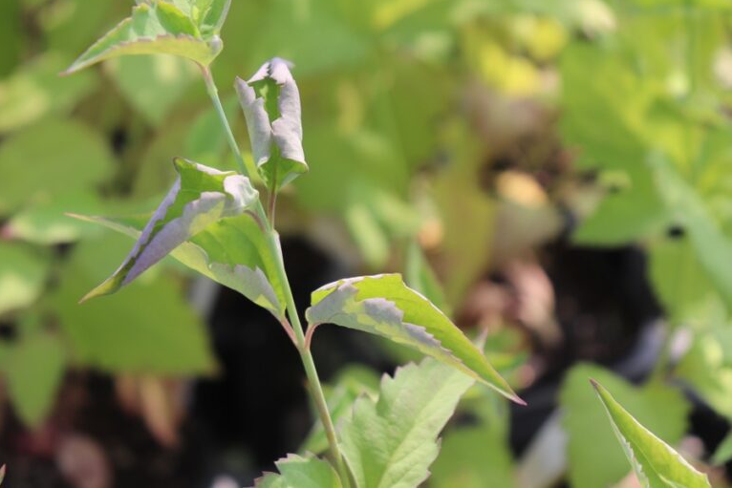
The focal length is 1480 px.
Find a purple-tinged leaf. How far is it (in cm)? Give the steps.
Position in the image: (403, 323)
Edges: (325, 286), (523, 403)
Apparent size = √((523 - 325)² + (403 - 286)²) = 230 px
True size ≈ 4.8 cm
Depth = focal length · true size / apparent size = 1480 · 4.8 / 230 = 30.9 cm
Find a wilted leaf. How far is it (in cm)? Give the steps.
Position in the image: (224, 257)
Edges: (73, 214), (280, 285)
Apparent size = √((280 - 73)² + (285 - 214)²) = 219 px
True size ≈ 4.7 cm
Depth = focal length · true size / apparent size = 1480 · 4.7 / 219 = 31.8 cm
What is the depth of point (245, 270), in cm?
31.5
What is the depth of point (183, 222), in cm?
28.6
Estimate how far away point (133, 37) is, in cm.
30.0
